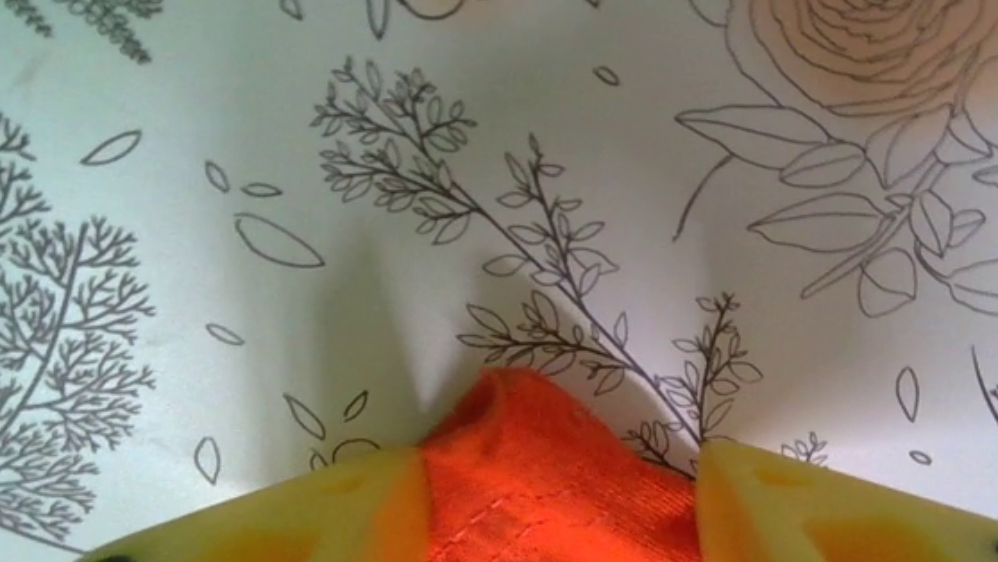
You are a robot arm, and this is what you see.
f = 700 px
The orange cloth at column 560, row 550 appears at a camera distance of 95 millimetres.
Viewed through the wrist-mounted camera, the orange cloth at column 560, row 550 is displaced vertically from the gripper's boresight by 11 millimetres down.
